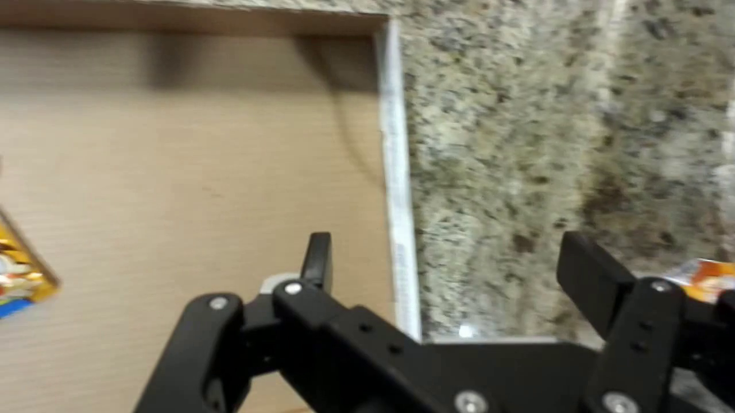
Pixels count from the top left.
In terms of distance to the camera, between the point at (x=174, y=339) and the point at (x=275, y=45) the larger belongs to the point at (x=275, y=45).
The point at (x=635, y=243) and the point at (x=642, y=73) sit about 122 millimeters from each other.
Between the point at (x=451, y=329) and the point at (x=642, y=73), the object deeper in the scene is the point at (x=451, y=329).
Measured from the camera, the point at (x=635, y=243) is 307 millimeters away.
